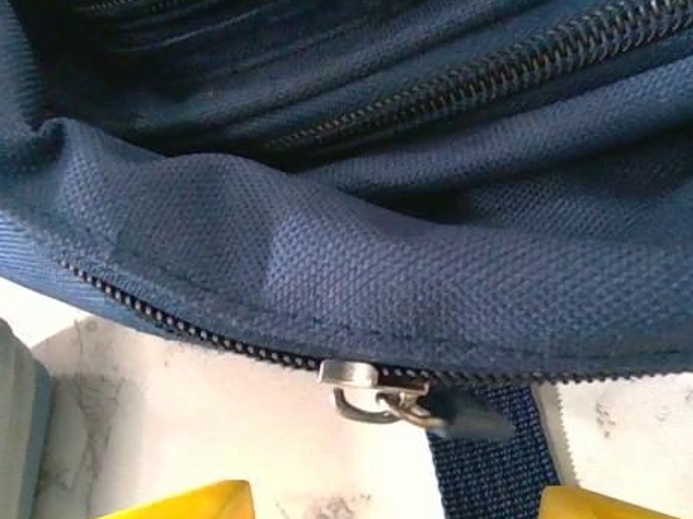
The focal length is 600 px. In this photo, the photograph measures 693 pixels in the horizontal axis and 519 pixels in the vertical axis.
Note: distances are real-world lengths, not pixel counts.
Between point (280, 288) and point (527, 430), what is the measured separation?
0.229 ft

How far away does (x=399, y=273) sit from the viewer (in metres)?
0.068

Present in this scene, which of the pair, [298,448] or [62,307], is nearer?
[298,448]

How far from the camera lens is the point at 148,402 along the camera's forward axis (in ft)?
0.553

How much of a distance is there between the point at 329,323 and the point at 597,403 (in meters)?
0.071

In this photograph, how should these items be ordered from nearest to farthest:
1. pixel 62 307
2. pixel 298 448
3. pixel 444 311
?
1. pixel 444 311
2. pixel 298 448
3. pixel 62 307

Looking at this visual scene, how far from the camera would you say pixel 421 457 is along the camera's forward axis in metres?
0.124

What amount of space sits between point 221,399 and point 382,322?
4.02 inches

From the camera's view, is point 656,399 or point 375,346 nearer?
point 375,346

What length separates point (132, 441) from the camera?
164mm

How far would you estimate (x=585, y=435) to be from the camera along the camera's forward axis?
0.111m

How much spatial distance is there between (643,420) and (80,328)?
0.169 m

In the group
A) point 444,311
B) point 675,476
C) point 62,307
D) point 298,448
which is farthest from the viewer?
point 62,307

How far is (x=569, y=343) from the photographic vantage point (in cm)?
6.2

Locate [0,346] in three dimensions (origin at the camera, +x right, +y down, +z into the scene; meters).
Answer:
(-0.086, 0.022, 0.153)

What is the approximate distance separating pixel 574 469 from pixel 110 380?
0.133 metres

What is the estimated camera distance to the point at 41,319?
211 mm

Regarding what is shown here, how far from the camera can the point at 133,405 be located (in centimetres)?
17.1

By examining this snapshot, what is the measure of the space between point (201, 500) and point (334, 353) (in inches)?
1.28

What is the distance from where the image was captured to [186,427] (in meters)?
0.158

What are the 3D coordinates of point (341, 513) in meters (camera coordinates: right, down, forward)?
(-0.001, 0.055, 0.126)

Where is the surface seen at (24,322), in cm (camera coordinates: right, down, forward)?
(-11.2, 2.2, 21.4)

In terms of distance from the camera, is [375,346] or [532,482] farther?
[532,482]
